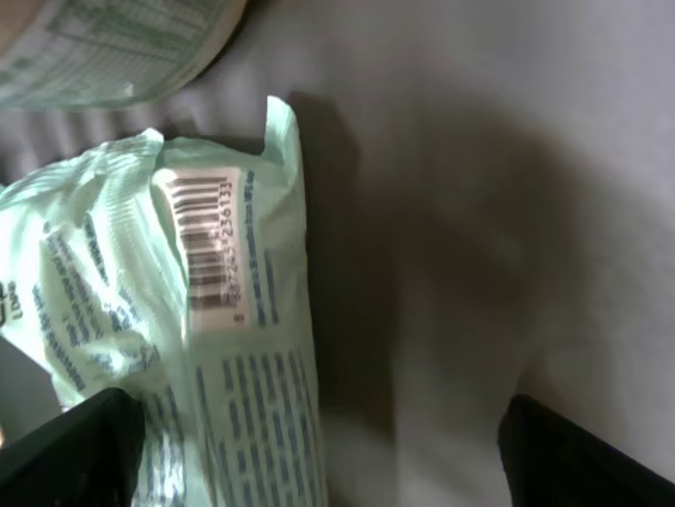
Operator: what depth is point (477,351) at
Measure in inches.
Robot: 4.1 inches
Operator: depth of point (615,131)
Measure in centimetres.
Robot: 8.8 centimetres
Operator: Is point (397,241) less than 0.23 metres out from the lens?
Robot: yes
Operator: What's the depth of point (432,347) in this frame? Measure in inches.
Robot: 4.1 inches
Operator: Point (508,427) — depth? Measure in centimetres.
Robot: 9.5 centimetres
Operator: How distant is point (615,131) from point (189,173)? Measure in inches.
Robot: 3.1 inches
